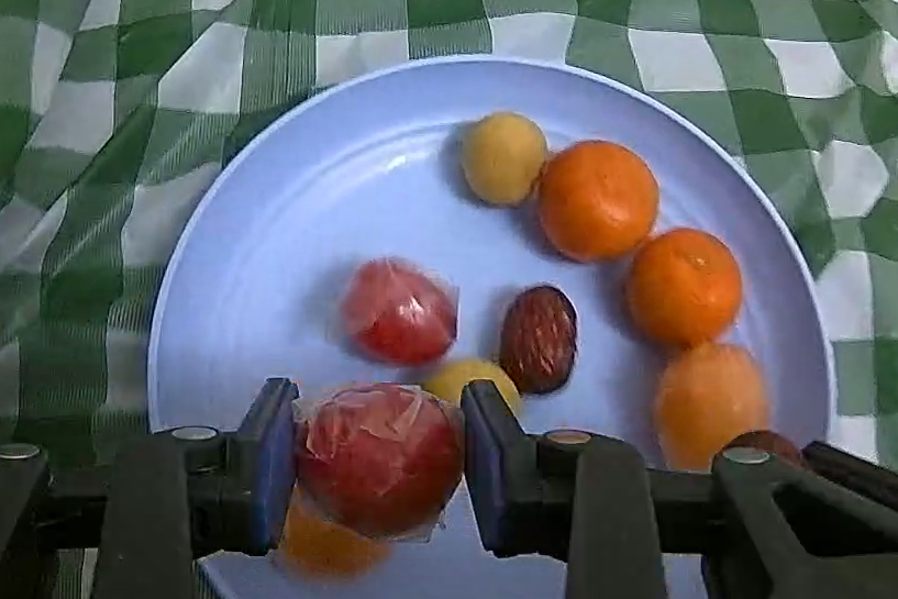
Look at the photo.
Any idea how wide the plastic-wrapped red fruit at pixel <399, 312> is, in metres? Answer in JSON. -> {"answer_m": 0.032}
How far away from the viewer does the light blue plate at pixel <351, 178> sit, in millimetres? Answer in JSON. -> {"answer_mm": 254}
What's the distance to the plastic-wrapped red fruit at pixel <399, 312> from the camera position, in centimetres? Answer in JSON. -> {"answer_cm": 21.6}
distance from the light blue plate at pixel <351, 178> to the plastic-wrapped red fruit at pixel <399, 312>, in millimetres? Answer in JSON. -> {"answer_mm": 55}
